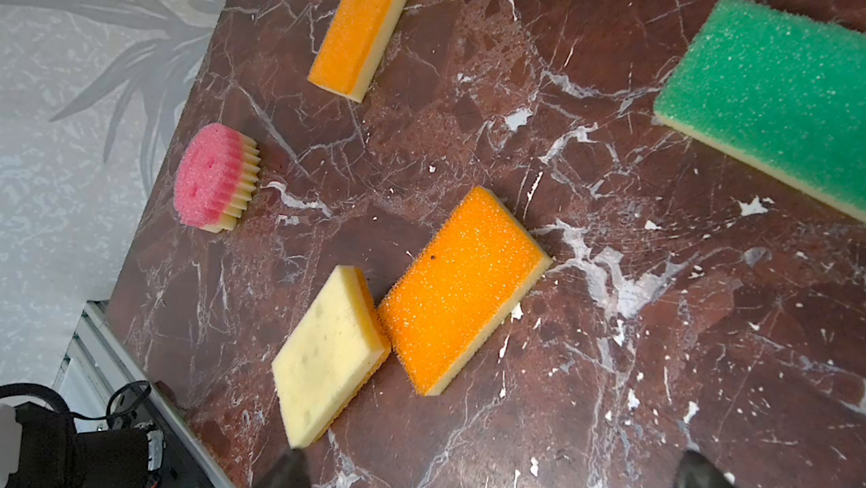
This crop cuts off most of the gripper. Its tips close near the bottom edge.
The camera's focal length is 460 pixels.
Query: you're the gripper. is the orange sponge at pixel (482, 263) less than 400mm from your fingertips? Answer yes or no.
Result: Yes
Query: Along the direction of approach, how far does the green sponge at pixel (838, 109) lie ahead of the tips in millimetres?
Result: 142mm
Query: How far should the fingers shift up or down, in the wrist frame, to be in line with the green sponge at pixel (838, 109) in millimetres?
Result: 31mm up
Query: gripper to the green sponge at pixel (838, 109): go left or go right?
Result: Right
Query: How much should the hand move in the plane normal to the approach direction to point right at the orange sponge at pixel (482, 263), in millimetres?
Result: 5mm left and 72mm down
